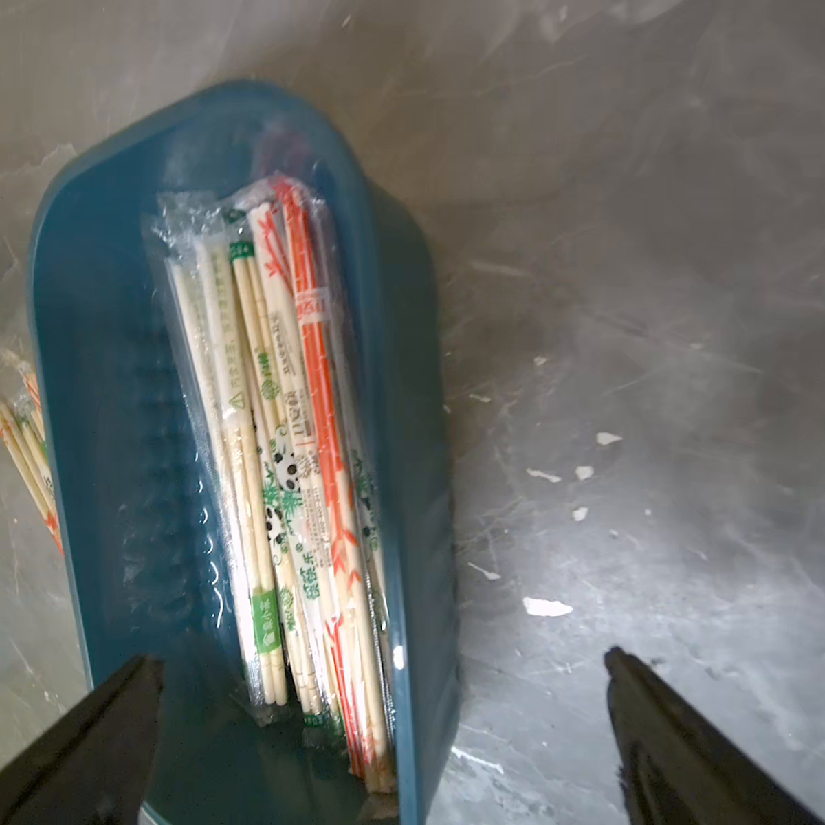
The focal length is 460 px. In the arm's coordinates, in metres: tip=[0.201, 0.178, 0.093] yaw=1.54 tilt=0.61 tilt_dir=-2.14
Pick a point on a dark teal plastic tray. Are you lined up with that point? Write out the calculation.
Dark teal plastic tray: at (237, 771)
Spot straight below the gripper: (416, 619)
Gap right in the picture: about -0.094 m
Gap up in the picture: about -0.111 m
Picture right, in the arm's axes = (cos(yaw), sin(yaw)) = (cos(1.54), sin(1.54)) = (0.031, 1.000)
Picture up, in the arm's axes = (-sin(yaw), cos(yaw)) = (-1.000, 0.031)
Move = gap right * picture right + gap up * picture up = -0.094 * (0.031, 1.000) + (-0.111) * (-1.000, 0.031) = (0.108, -0.097) m
Target = tip + move = (0.201, 0.178) + (0.108, -0.097) = (0.309, 0.081) m
Length of the move = sqrt(0.108^2 + (-0.097)^2) = 0.145 m
Lined up (within 0.02 m)? 0.145 >= 0.02, so no
